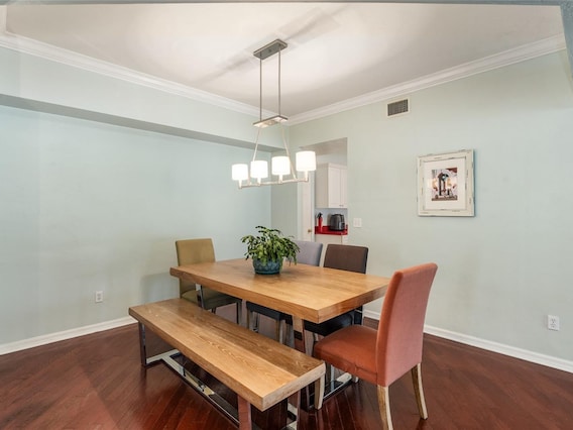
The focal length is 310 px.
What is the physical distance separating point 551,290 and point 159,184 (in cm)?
396

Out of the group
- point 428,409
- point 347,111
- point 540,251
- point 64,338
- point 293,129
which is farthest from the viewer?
point 293,129

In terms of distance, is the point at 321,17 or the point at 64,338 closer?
the point at 321,17

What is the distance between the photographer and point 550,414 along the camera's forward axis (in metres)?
1.87

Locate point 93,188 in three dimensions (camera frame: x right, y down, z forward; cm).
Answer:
(-198, -28, 319)

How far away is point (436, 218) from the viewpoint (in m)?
3.08

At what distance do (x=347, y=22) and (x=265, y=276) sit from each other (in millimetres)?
1997

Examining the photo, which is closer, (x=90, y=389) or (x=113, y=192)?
(x=90, y=389)

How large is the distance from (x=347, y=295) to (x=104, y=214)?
2720 millimetres

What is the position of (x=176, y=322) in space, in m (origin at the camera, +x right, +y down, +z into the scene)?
(-0.79, 0.77, 2.22)

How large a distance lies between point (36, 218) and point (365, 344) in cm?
305

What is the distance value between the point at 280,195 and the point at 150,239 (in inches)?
77.6

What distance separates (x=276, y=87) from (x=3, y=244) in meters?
2.97

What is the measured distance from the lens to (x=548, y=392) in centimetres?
210

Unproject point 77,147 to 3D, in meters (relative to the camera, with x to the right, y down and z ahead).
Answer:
(-2.08, -0.67, 3.10)

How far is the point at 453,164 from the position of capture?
9.69 feet

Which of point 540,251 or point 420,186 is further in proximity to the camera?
point 420,186

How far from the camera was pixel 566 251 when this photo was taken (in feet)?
7.82

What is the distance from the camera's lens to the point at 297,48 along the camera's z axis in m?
2.60

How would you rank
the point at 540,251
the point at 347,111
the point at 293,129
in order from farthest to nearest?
the point at 293,129
the point at 347,111
the point at 540,251

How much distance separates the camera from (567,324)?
2383 mm

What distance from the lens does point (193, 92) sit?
3.50 metres

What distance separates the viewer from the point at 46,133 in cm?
292
